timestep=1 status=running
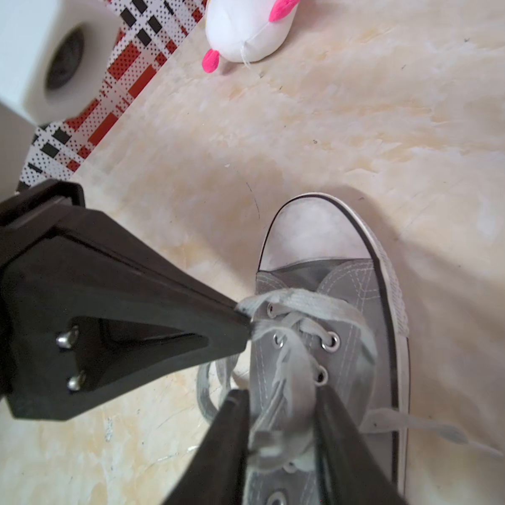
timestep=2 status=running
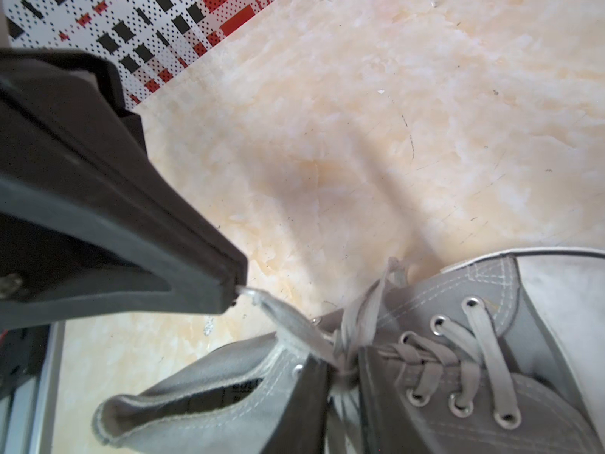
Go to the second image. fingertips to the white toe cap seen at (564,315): 9 cm
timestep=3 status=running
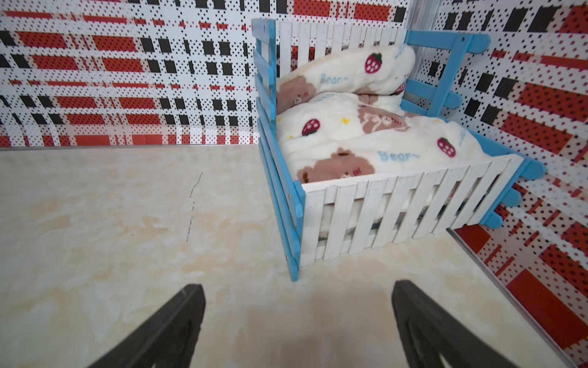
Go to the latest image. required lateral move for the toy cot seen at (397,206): right
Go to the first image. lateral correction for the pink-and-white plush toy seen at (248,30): left 3 cm
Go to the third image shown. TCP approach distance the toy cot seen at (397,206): 12 cm
